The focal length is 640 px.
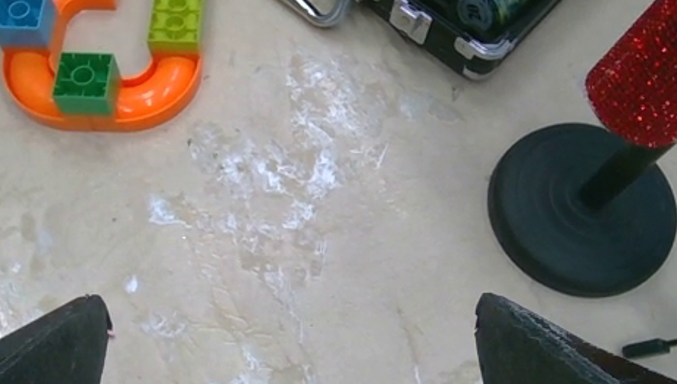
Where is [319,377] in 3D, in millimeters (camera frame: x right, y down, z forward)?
(-11, 101, 342)

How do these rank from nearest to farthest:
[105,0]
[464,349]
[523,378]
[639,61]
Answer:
1. [523,378]
2. [639,61]
3. [464,349]
4. [105,0]

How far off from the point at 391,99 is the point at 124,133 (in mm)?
172

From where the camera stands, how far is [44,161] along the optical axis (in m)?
0.38

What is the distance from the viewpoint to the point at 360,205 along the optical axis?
0.39m

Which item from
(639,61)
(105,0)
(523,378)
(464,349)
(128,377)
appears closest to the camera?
(523,378)

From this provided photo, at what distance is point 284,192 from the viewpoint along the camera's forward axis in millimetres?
388

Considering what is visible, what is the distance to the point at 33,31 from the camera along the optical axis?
382mm

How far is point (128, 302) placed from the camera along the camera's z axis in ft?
1.15

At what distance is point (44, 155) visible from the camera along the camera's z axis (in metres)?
0.39

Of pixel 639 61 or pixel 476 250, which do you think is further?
pixel 476 250

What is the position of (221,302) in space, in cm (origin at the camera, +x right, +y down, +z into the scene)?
(-6.7, 6.3, 35.5)

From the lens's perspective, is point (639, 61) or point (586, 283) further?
point (586, 283)

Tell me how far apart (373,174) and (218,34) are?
14.5 cm

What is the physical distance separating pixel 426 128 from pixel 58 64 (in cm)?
24.2

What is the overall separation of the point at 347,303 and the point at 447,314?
0.06m

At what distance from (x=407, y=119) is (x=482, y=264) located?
0.342ft

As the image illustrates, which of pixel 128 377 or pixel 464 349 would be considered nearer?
pixel 128 377

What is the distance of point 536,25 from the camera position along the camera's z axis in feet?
1.41

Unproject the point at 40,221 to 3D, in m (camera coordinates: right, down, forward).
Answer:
(-0.177, 0.017, 0.367)

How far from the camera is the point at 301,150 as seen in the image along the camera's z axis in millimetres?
401

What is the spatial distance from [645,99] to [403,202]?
18.7 cm

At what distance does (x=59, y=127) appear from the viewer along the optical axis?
390mm
